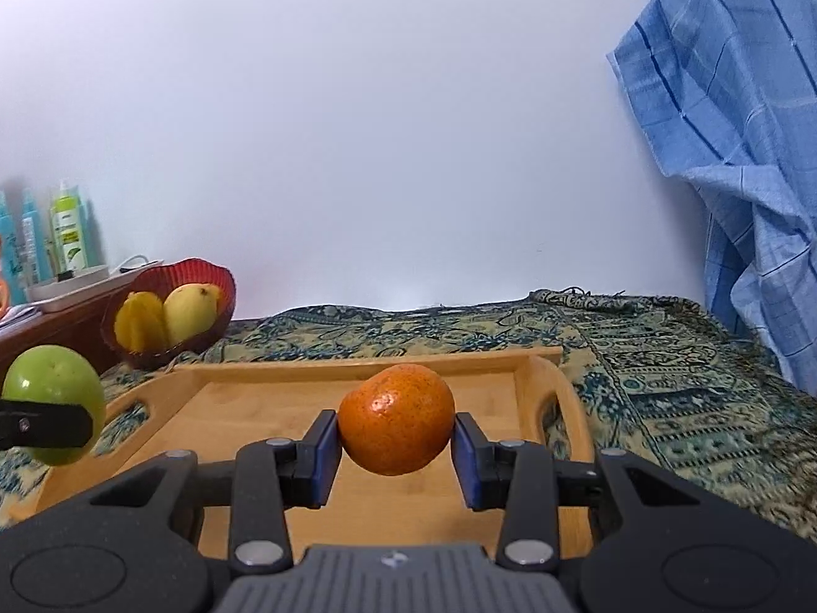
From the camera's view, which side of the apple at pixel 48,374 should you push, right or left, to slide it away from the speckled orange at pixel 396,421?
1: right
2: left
1
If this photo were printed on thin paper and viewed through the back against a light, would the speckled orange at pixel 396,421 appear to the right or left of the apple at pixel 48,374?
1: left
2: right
1
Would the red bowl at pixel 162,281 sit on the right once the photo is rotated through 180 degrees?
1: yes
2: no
1
